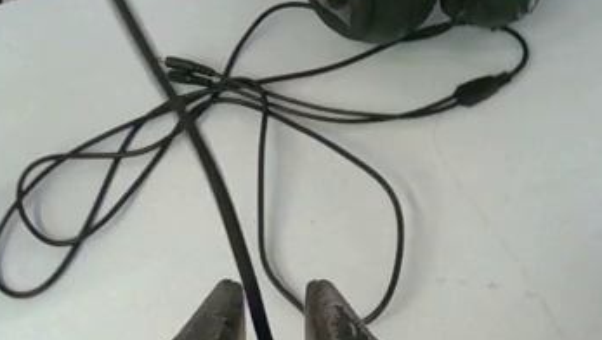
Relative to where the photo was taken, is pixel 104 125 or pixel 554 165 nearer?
pixel 554 165

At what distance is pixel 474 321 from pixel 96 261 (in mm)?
216

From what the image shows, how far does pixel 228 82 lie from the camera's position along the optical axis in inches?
19.26

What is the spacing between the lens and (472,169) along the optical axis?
1.438 feet

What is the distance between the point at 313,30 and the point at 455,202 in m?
0.17

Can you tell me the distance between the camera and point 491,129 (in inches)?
17.82

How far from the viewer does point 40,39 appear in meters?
0.55

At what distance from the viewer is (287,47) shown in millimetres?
510

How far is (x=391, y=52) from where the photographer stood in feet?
1.63

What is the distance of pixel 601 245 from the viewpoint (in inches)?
15.77

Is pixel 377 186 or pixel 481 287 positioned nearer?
pixel 481 287

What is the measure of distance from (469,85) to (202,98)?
17.0 centimetres

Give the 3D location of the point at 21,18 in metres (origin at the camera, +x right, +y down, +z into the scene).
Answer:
(-0.211, -0.114, 0.561)

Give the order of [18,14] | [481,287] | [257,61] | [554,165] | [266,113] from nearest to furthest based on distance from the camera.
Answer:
[481,287] → [554,165] → [266,113] → [257,61] → [18,14]

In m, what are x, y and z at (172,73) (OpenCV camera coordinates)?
(-0.086, -0.064, 0.502)

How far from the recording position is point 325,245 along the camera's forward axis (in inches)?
16.55

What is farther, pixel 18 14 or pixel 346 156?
pixel 18 14

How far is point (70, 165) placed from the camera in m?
0.47

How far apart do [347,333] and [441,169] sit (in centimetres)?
34.0

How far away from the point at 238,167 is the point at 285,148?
0.03 m

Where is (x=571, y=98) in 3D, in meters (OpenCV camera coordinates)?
(0.162, -0.043, 0.458)

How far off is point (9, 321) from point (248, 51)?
23.3 centimetres

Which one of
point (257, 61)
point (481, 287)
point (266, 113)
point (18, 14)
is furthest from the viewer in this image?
point (18, 14)
